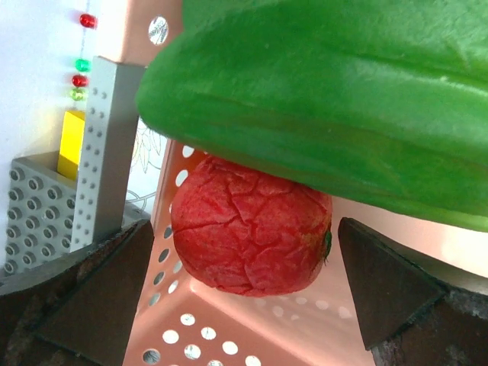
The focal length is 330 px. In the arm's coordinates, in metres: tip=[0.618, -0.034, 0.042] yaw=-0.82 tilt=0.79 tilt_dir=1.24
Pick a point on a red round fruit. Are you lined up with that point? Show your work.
Red round fruit: pixel (248, 252)
Where the gripper would land if lowered vertically: (245, 227)
Gap right in the image ≈ 0.018 m
Gap up in the image ≈ 0.003 m
Image right, in the arm's axes = (cos(yaw), sin(yaw)) = (cos(-0.82), sin(-0.82)) = (0.682, -0.731)
Image up, in the arm's axes = (-sin(yaw), cos(yaw)) = (0.731, 0.682)
Move = gap right · image right + gap up · image up = 0.018 · (0.682, -0.731) + 0.003 · (0.731, 0.682) = (0.014, -0.011) m
New position = tip + move = (0.618, -0.034) + (0.014, -0.011) = (0.632, -0.045) m
Distance to move = √(0.014² + (-0.011)²) = 0.018 m
Lined up (within 0.02 m)? 0.018 < 0.02, so yes
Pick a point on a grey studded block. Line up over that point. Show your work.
Grey studded block: pixel (43, 207)
Where the gripper would land if lowered vertically: (245, 227)
Gap right in the image ≈ -0.159 m
Gap up in the image ≈ -0.009 m (measured in the arm's xy plane; from this camera angle, the point appears above the landing spot)
Image right, in the arm's axes = (cos(yaw), sin(yaw)) = (cos(-0.82), sin(-0.82)) = (0.682, -0.731)
Image up, in the arm's axes = (-sin(yaw), cos(yaw)) = (0.731, 0.682)
Move = gap right · image right + gap up · image up = -0.159 · (0.682, -0.731) + (-0.009) · (0.731, 0.682) = (-0.115, 0.110) m
New position = tip + move = (0.618, -0.034) + (-0.115, 0.110) = (0.503, 0.076) m
Distance to move = √((-0.115)² + 0.110²) = 0.159 m
Lined up already (within 0.02 m)? 0.159 ≥ 0.02, so no
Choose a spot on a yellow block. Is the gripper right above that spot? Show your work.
Yellow block: pixel (72, 140)
Where the gripper would land if lowered vertically: (245, 227)
Gap right in the image ≈ -0.152 m
Gap up in the image ≈ 0.035 m
Image right, in the arm's axes = (cos(yaw), sin(yaw)) = (cos(-0.82), sin(-0.82)) = (0.682, -0.731)
Image up, in the arm's axes = (-sin(yaw), cos(yaw)) = (0.731, 0.682)
Move = gap right · image right + gap up · image up = -0.152 · (0.682, -0.731) + 0.035 · (0.731, 0.682) = (-0.078, 0.135) m
New position = tip + move = (0.618, -0.034) + (-0.078, 0.135) = (0.540, 0.101) m
Distance to move = √((-0.078)² + 0.135²) = 0.156 m
Lined up (within 0.02 m)? 0.156 ≥ 0.02, so no
